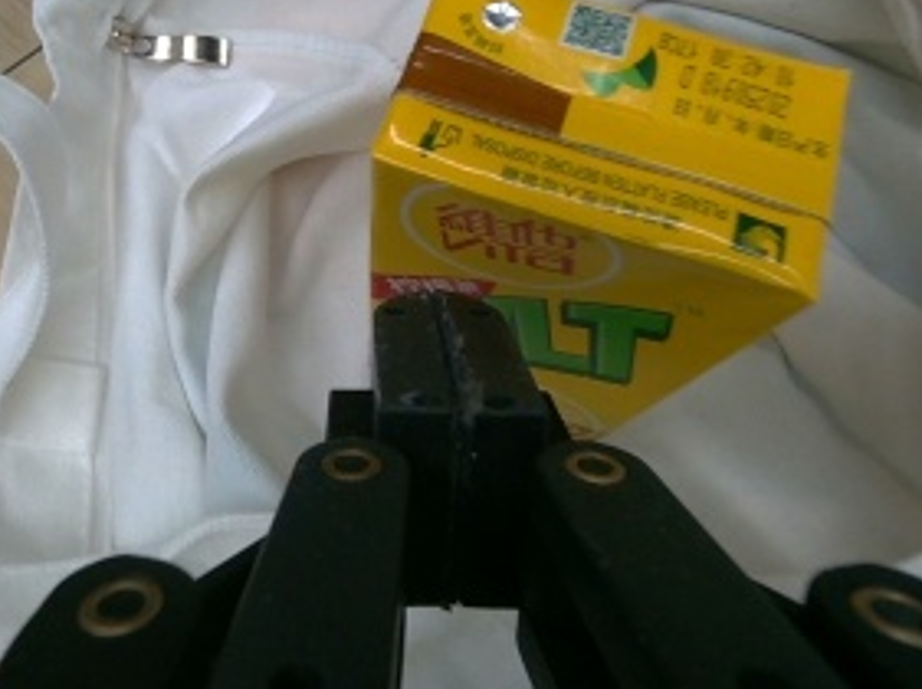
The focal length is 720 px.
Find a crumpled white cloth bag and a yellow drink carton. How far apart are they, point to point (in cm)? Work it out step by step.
Crumpled white cloth bag: at (208, 280), depth: about 17.9 cm
Yellow drink carton: at (618, 214), depth: about 9.9 cm
Gap in the image plane: about 7.4 cm
Depth gap = 17.9 - 9.9 = 8.0 cm
Total distance = sqrt(gap in the image plane^2 + depth gap^2) = sqrt(7.4^2 + 8.0^2) = 10.9 cm
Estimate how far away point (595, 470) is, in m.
0.071
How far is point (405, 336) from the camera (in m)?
0.091
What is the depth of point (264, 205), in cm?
19.7
